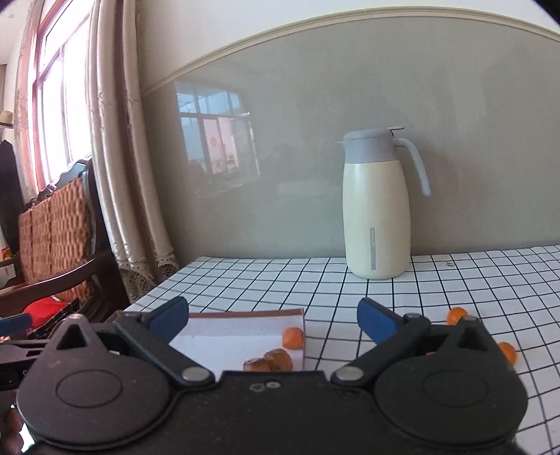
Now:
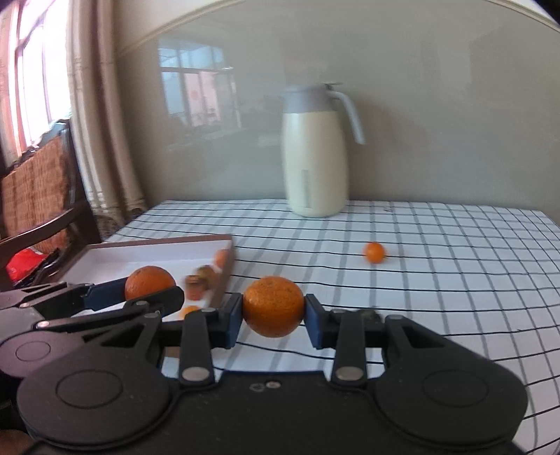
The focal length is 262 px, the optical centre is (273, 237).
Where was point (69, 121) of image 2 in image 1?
[89, 163]
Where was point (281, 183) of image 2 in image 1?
[335, 240]
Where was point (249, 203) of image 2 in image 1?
[299, 263]
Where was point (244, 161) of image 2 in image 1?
[292, 215]
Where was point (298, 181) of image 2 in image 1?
[363, 240]
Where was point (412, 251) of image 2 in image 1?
[489, 310]
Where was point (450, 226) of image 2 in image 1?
[514, 276]
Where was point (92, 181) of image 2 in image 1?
[117, 231]
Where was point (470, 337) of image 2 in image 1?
[555, 391]
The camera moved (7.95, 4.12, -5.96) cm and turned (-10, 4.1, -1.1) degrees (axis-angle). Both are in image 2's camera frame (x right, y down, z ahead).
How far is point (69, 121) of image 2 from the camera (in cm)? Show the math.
Match in image 1: (89, 163)
Lens distortion: too large to triangulate
Estimated depth: about 65.4 cm
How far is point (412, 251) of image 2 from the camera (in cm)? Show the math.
Match in image 1: (489, 310)
Lens distortion: too large to triangulate
Estimated depth: about 38.5 cm
